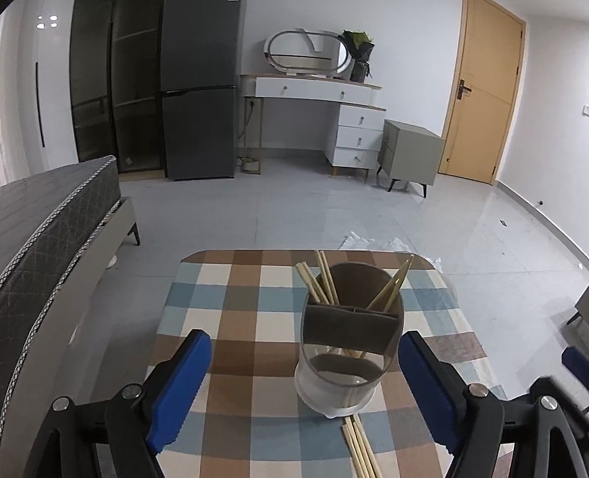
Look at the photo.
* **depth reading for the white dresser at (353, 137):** 1.82 m
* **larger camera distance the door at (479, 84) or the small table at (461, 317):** the door
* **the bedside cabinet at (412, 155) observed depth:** 1.70 m
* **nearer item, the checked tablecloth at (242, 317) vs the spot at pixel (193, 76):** the checked tablecloth at (242, 317)
